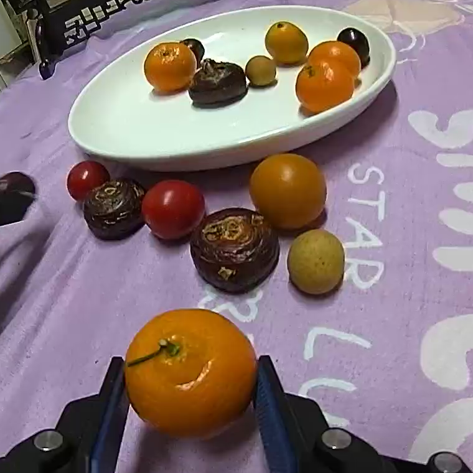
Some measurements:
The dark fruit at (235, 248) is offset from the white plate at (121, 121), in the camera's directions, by 77 millimetres to the right, 112 millimetres down and 132 millimetres back.
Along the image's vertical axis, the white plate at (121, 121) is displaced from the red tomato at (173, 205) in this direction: up.
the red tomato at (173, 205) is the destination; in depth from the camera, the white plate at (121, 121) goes closer
